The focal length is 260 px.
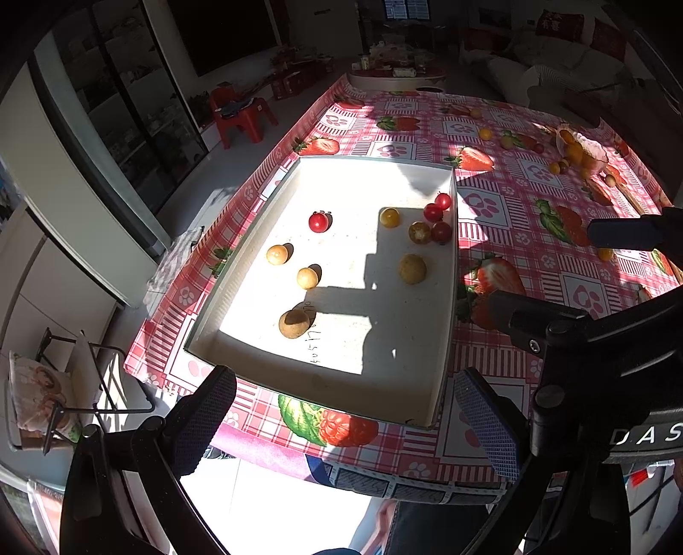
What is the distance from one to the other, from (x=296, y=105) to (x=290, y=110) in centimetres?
13.1

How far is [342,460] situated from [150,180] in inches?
75.50

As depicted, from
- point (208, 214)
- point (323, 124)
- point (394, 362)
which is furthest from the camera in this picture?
point (208, 214)

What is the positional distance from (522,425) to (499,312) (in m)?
0.046

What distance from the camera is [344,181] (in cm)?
32.7

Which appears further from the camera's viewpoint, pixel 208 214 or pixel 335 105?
pixel 208 214

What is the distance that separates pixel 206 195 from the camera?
1441mm

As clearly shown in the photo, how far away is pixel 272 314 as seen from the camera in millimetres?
237

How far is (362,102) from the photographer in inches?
20.50

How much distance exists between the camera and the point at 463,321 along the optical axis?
210mm

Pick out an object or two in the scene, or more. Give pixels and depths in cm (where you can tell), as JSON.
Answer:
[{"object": "torn bag", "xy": [582, 150]}, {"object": "white tray", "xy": [448, 324], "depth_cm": 18.6}, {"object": "lone red tomato", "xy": [319, 223], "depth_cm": 27.1}]

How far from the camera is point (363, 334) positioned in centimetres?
21.4

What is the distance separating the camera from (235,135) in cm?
191.7

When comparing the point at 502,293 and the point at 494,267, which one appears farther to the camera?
the point at 494,267

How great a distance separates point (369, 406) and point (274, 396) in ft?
0.257

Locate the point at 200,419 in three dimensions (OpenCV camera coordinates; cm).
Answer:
(-4.9, 4.4, 7.3)

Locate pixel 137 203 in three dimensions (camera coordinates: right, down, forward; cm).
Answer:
(-101.4, -43.3, 94.6)

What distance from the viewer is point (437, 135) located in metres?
0.388
